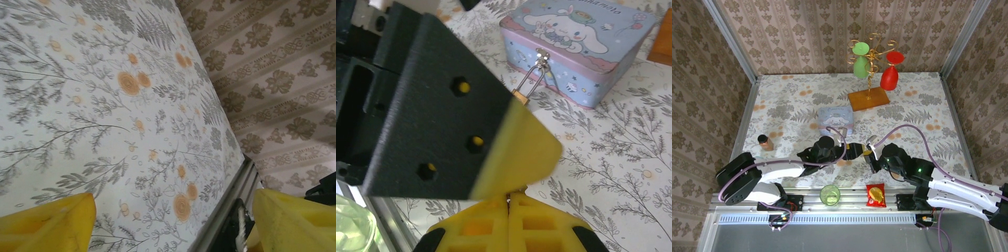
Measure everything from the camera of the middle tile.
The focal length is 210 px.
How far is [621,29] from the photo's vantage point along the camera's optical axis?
0.836 ft

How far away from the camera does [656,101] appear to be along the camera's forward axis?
0.923 ft

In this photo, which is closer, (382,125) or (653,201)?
(382,125)

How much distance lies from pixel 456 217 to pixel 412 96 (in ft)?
0.140

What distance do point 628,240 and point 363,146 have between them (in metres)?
0.245

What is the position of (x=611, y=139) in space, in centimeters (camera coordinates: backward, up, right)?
(-26.2, -1.7, 13.6)

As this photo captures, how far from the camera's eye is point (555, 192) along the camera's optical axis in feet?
0.779

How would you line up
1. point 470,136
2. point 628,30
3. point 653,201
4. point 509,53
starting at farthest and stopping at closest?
point 509,53 > point 628,30 > point 653,201 > point 470,136

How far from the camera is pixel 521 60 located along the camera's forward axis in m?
0.318

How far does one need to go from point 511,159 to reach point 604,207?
0.208m

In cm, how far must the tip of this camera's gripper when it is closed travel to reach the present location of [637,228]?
19.1

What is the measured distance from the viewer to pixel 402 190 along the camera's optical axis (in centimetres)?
5.9

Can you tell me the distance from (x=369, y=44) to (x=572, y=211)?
0.231 m

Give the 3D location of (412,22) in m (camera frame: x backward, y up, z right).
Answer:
(-0.061, 0.031, -0.028)

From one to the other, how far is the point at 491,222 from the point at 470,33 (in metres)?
0.416

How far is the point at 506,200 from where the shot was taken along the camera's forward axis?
0.082 meters

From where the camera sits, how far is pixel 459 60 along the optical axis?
0.055 m

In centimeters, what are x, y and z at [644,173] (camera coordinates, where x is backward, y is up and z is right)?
(-23.5, -5.5, 16.1)

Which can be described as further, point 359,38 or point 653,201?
point 653,201

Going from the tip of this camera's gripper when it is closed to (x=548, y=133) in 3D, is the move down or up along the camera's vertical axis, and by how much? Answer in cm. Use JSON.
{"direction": "up", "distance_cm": 3.3}

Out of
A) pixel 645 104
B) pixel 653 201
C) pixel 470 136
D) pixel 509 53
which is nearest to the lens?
pixel 470 136

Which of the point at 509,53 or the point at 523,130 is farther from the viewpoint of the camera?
the point at 509,53

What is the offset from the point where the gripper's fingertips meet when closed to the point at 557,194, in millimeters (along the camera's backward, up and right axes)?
(-143, -43, 59)

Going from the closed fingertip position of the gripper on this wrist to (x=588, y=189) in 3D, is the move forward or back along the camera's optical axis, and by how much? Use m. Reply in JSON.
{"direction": "forward", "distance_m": 0.141}

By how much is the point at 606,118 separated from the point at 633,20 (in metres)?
0.130

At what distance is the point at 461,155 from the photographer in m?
0.060

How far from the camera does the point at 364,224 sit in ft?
0.677
